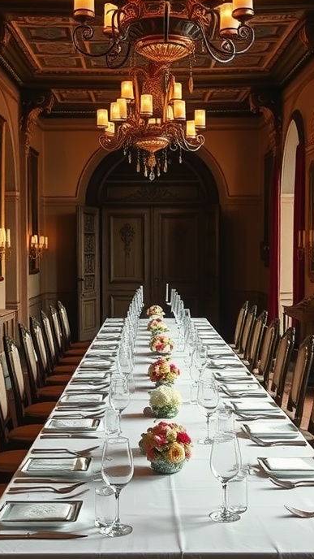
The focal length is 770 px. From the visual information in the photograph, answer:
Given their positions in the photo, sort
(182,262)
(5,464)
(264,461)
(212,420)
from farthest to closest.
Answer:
(182,262)
(5,464)
(212,420)
(264,461)

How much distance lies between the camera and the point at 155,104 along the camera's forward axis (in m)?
8.11

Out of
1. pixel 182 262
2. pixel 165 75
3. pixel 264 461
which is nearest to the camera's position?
pixel 264 461

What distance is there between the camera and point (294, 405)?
508 centimetres

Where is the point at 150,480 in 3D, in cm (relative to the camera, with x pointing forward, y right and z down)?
(268, -2, 71)

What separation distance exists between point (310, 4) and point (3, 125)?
157 inches

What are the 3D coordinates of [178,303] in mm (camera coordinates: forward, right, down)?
(8300, 236, 260)

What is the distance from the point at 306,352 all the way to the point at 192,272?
8.88m

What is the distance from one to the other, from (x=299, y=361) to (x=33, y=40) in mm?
5802

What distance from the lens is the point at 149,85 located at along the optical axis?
7665mm

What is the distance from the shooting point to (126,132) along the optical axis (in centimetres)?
788

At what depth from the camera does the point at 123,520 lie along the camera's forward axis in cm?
226

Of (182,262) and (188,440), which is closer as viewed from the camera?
(188,440)

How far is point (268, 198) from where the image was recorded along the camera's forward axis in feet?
40.4

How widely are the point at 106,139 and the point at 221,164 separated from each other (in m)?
4.97

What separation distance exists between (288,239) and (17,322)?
4178 mm

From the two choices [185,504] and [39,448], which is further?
[39,448]

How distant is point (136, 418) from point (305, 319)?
5445 millimetres

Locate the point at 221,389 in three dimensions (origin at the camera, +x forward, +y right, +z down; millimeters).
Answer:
(4443, 373, 639)

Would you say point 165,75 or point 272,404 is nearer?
point 272,404

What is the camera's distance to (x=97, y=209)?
13054 mm

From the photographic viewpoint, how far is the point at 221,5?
14.2 feet

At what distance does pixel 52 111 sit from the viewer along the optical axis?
499 inches
